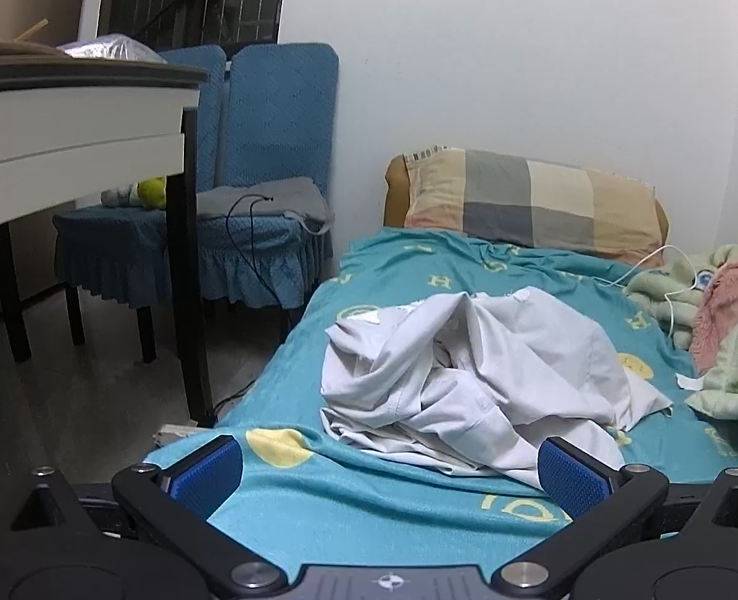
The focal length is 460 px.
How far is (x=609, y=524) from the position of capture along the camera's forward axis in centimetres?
6.8

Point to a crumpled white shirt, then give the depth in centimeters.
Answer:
(474, 382), 36.1 centimeters

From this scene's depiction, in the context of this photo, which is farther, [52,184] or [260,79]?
[260,79]

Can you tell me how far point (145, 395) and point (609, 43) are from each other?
1.689 metres

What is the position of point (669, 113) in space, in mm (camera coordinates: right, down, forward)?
(941, -614, 1156)

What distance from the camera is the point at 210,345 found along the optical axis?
4.423 feet

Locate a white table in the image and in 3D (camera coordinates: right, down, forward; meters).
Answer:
(36, 135), at (-0.415, -0.211, 0.436)

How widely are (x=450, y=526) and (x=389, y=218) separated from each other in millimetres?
1066

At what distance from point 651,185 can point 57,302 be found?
215.2cm

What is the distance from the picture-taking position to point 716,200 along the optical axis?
1.205 m

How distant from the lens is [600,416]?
0.392 meters

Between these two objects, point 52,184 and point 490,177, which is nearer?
point 52,184

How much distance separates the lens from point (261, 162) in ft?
4.648

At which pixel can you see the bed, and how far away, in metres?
[387, 512], 0.309 metres

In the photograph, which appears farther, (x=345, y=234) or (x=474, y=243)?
(x=345, y=234)

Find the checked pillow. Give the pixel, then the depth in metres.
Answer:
(529, 203), 1.084 metres

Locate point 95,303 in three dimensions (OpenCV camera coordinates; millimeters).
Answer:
(-1048, -3, 1547)

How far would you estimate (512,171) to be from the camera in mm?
1141

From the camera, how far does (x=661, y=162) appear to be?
1210 millimetres

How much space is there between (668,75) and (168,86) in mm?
1403

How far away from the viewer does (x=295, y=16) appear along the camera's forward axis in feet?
4.286
